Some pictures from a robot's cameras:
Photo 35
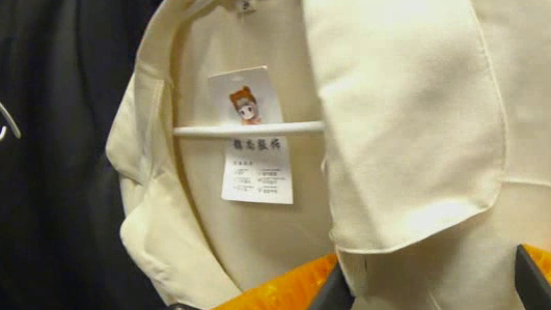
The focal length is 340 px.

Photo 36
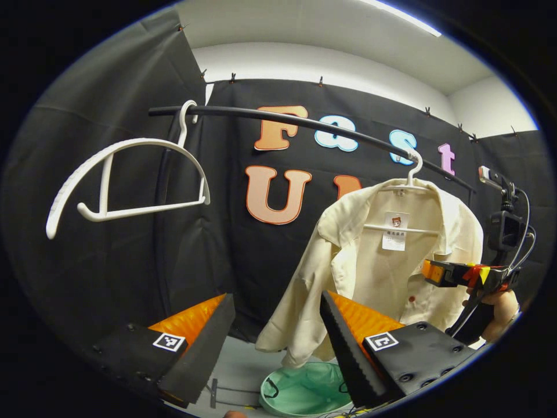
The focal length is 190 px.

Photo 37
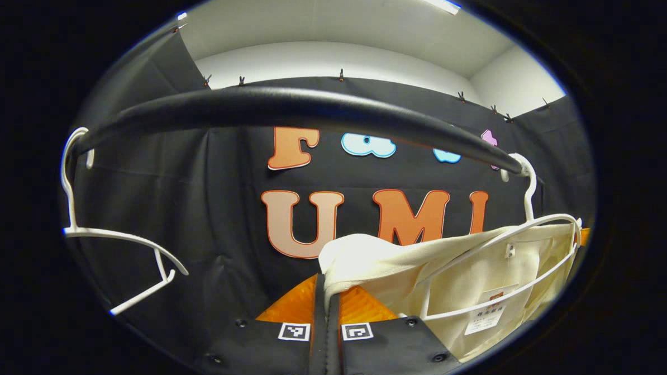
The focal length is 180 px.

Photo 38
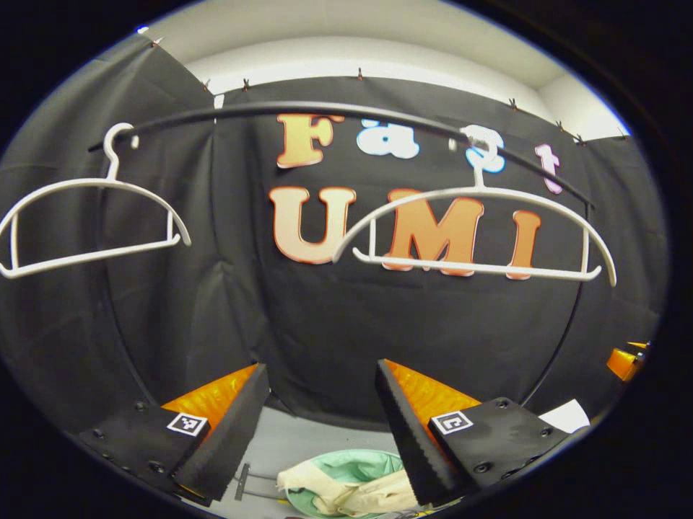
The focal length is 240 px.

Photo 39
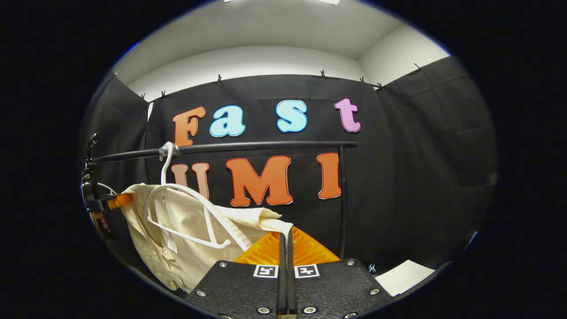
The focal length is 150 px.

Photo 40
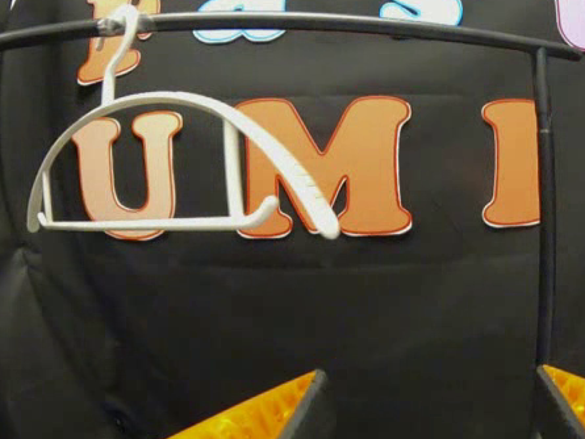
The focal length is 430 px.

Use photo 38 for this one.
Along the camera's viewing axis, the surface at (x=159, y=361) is 0.494m out.
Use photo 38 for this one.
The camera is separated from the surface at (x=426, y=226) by 0.752m.
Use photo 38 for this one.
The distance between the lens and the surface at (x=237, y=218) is 0.857m.
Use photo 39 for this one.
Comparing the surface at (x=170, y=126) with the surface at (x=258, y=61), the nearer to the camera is the surface at (x=170, y=126).
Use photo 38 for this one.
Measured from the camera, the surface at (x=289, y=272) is 0.874m away.
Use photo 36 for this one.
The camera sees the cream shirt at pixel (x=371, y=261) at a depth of 0.340m.
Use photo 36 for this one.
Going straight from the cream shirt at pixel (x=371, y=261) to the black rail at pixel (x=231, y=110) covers 0.405m.
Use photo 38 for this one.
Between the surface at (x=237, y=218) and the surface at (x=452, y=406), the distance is 0.963m.
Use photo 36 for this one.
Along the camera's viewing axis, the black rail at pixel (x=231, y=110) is 0.232m out.
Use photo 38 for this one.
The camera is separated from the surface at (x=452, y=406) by 0.083m.
